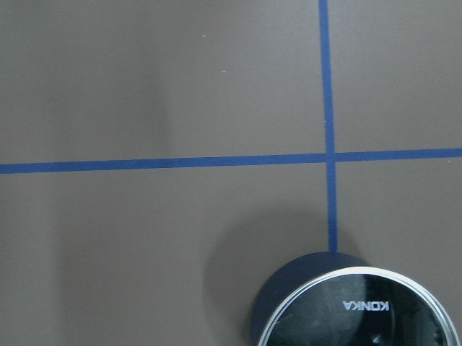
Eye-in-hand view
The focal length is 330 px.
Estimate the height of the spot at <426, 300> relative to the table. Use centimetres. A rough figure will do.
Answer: 8 cm
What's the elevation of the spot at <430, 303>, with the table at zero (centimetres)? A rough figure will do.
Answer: 8 cm
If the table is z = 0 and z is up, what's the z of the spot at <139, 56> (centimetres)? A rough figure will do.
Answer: 0 cm
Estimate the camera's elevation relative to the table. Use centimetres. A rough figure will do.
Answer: 36 cm
